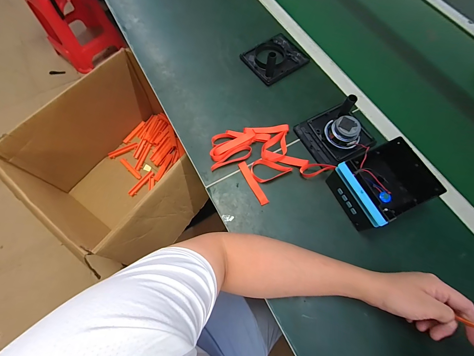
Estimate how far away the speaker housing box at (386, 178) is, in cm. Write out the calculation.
Edge pixels: (341, 206), (422, 161)
True span ≈ 17.3 cm
Apparent span = sqrt((422 - 341)^2 + (206 - 161)^2) = 93 px
Focal length ≈ 230 px
Distance from the camera = focal length * true span / apparent span = 230 * 17.3 / 93 = 42.8 cm
